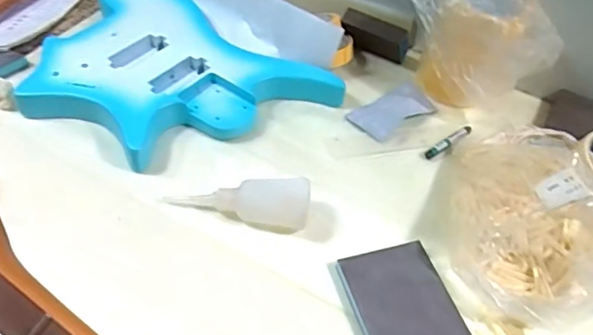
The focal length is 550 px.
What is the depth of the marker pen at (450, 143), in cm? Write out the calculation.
Opposite edges: (425, 157), (471, 127)
Real span across the line of sight ≈ 7.3 cm
Apparent span = sqrt((471 - 425)^2 + (157 - 127)^2) = 55 px
Distance = focal length * real span / apparent span = 550 * 7.3 / 55 = 73.0 cm
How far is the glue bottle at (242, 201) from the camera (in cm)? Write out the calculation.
Opposite edges: (163, 198), (310, 198)
Real span across the line of sight ≈ 16.7 cm
Apparent span = 310 - 163 = 147 px
Distance = focal length * real span / apparent span = 550 * 16.7 / 147 = 62.5 cm
